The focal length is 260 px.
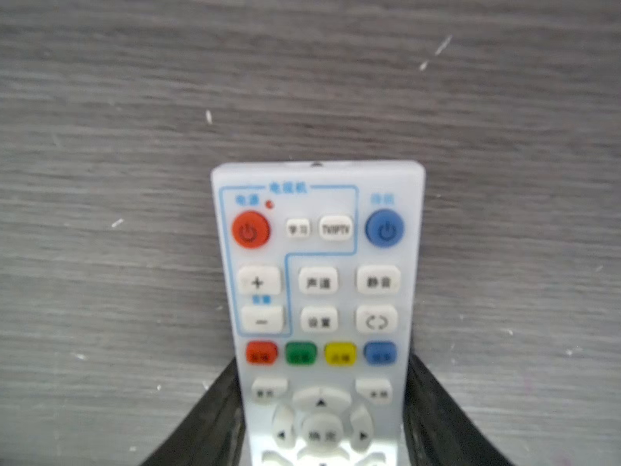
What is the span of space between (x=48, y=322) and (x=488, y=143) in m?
0.150

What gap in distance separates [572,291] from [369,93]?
0.087 meters

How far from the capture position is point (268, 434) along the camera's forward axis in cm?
8.1

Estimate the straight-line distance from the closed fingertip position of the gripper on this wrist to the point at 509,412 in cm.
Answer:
7.6

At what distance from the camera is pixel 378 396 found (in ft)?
0.243

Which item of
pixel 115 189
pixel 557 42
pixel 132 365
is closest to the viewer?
pixel 557 42

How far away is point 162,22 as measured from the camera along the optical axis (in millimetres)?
61

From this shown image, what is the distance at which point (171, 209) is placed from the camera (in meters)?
0.078

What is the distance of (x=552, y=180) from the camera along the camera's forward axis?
0.068 m

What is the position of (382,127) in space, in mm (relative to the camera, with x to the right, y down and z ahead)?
(19, -26, 66)

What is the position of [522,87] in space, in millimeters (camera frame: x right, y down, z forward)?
(52, -34, 60)

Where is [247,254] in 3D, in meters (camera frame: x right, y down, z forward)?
(-0.015, 0.005, 0.063)

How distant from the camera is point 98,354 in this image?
101 millimetres

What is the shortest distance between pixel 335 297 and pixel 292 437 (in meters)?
0.044

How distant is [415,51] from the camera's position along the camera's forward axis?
5.9 cm

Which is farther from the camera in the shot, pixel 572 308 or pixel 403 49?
pixel 572 308

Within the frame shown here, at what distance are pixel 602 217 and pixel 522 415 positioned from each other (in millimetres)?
77

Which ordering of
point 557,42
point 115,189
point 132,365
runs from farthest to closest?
point 132,365 → point 115,189 → point 557,42

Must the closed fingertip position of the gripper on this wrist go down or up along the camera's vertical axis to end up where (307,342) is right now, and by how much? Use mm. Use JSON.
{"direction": "up", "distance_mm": 20}

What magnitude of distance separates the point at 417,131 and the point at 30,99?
0.100 meters

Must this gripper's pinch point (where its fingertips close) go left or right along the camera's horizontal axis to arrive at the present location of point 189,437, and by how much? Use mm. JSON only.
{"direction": "left", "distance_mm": 32}

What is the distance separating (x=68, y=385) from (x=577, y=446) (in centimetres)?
20.6

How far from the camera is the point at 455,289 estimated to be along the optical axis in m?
0.082

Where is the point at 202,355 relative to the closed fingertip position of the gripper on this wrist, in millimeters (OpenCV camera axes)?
(-43, -6, 2)

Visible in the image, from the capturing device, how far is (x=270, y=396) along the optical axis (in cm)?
7.6

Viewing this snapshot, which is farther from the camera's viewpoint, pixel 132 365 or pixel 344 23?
pixel 132 365

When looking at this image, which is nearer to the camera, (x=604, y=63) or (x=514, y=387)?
(x=604, y=63)
